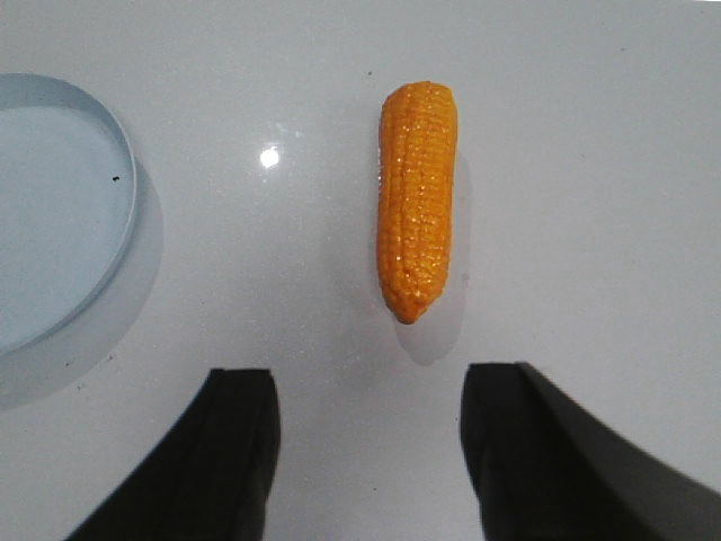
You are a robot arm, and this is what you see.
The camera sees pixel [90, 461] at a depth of 285mm.
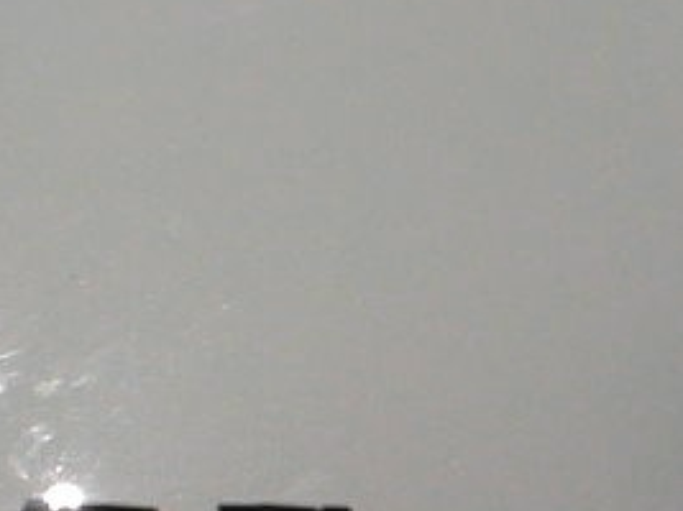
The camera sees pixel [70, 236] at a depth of 445mm.
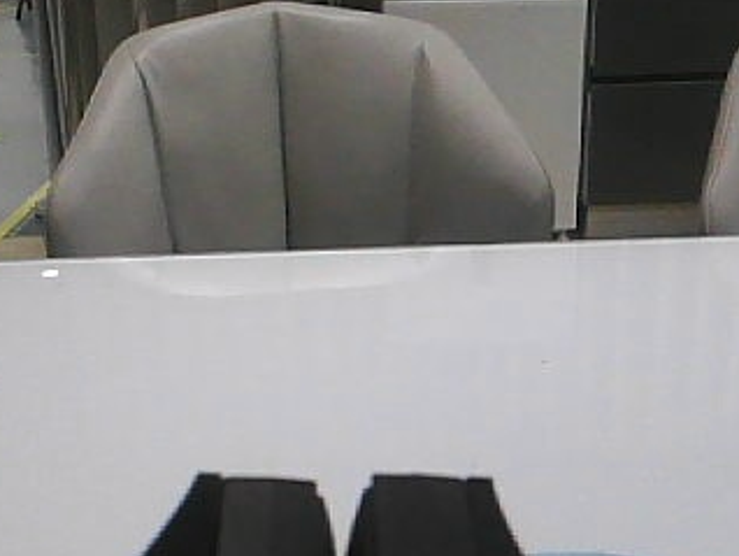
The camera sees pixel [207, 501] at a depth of 108mm.
